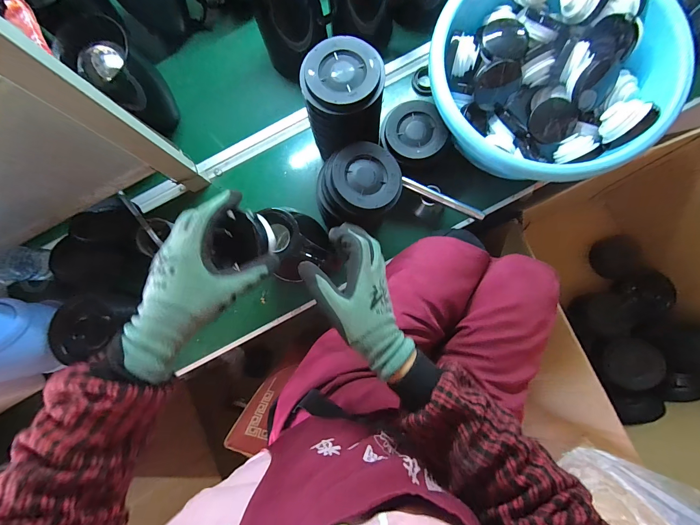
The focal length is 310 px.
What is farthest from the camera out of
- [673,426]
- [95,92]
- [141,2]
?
[673,426]

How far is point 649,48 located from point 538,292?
41.0 cm

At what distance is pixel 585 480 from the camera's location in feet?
1.859

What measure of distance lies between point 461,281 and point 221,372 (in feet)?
3.403

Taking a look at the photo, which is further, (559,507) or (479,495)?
(479,495)

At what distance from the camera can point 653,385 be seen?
0.767m

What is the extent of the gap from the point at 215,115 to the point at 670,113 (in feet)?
2.534

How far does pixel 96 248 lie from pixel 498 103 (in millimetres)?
798

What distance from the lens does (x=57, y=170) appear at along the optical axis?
1.610 ft

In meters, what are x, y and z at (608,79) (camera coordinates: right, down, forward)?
(0.394, -0.278, 0.481)

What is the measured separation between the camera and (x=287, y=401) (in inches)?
19.67

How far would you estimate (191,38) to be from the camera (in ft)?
2.124

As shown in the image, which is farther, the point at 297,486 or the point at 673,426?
the point at 673,426

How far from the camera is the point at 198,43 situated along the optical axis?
641mm

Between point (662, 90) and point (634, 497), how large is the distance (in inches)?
24.66

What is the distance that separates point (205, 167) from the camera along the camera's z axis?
2.093 feet

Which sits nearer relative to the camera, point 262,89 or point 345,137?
point 345,137

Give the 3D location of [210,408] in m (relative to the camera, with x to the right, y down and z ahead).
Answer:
(-0.515, 0.539, 1.166)

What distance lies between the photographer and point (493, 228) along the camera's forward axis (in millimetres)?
662

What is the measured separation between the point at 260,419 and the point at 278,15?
73.6cm

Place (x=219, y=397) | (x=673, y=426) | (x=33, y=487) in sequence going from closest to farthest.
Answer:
(x=33, y=487) → (x=673, y=426) → (x=219, y=397)

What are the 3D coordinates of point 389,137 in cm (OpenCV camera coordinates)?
(6.8, -21.5, 54.4)

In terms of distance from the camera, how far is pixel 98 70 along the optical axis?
1.611 ft
